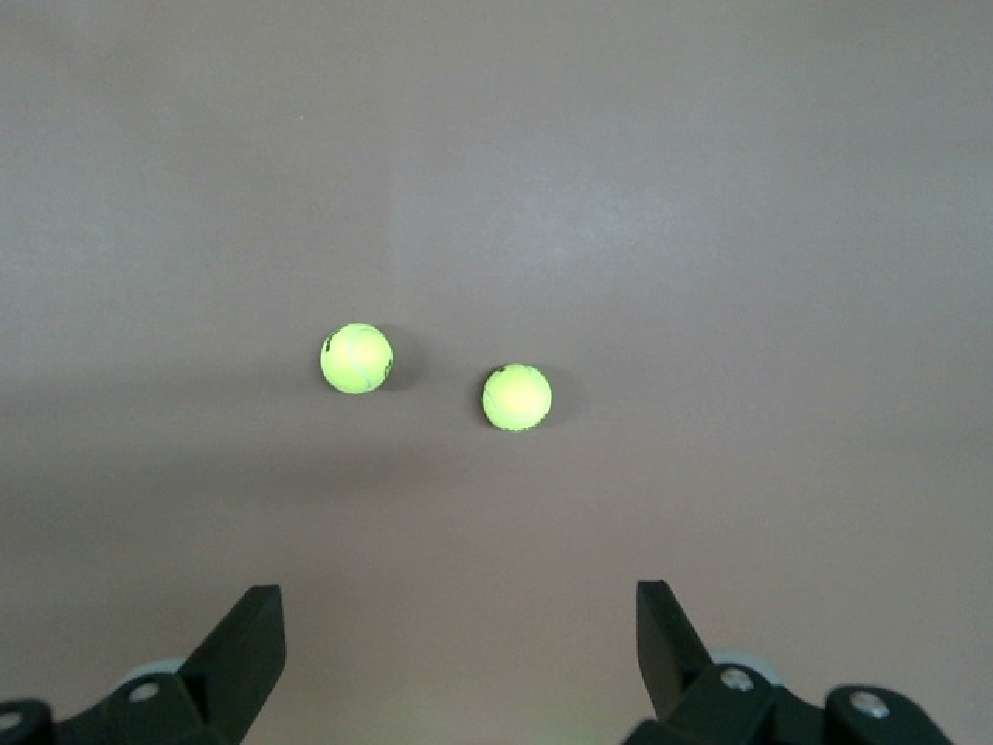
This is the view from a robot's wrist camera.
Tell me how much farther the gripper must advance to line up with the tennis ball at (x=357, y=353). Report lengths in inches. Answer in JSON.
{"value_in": 15.4}
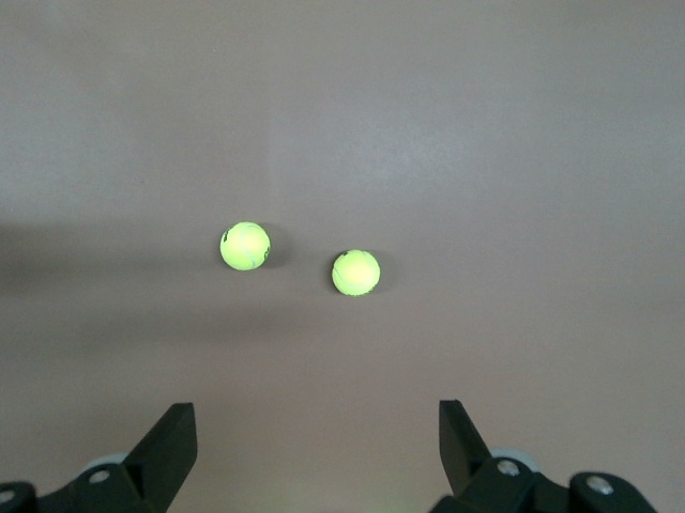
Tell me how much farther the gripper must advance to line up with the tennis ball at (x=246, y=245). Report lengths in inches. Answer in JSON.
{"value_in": 15.4}
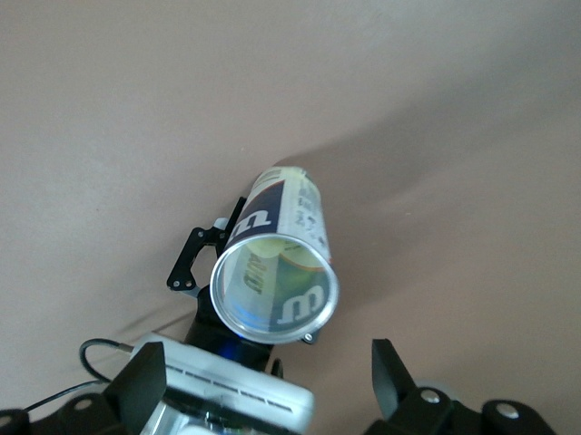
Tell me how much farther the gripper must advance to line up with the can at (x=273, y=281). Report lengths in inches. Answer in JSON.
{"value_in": 4.4}
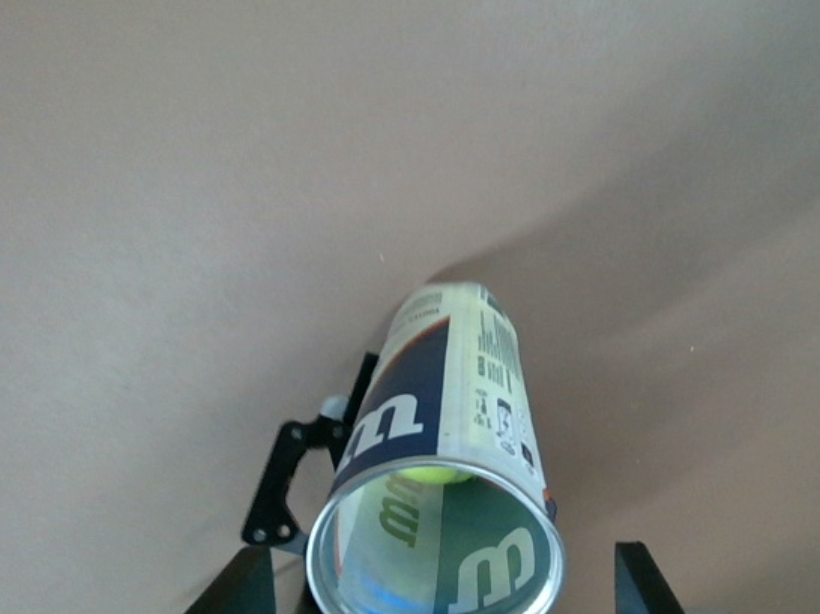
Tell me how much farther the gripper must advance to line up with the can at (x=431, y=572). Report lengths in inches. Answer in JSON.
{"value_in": 1.8}
